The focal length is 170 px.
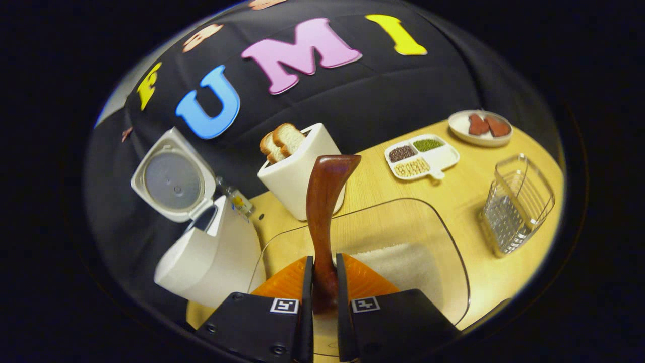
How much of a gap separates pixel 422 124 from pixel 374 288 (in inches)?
25.78

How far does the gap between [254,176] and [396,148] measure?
56.0 centimetres

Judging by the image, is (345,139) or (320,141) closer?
(320,141)

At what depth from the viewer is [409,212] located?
247 millimetres

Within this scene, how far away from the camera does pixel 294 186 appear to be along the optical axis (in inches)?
11.77

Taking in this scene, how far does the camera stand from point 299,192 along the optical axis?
0.308m

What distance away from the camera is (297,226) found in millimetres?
363

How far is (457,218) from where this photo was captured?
0.586 ft

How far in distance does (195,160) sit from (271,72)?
0.420 meters

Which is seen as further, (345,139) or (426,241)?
(345,139)

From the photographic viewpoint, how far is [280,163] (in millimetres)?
275

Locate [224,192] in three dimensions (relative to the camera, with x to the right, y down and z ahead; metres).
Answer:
(-0.331, 0.028, 0.472)

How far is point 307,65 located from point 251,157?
0.456 m

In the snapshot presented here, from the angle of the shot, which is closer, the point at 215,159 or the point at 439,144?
the point at 439,144

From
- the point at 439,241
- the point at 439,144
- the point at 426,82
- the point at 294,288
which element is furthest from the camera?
the point at 426,82

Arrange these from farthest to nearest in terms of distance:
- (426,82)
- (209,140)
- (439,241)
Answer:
(209,140) → (426,82) → (439,241)

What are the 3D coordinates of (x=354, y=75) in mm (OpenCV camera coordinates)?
(106, -423, 421)

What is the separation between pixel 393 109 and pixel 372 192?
0.390m

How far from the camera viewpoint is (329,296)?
90 mm

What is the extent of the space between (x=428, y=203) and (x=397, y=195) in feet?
0.220

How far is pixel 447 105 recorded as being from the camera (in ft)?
1.436

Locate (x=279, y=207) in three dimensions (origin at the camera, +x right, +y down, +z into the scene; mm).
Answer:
(-131, 77, 471)

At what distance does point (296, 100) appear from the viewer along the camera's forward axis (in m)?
0.485
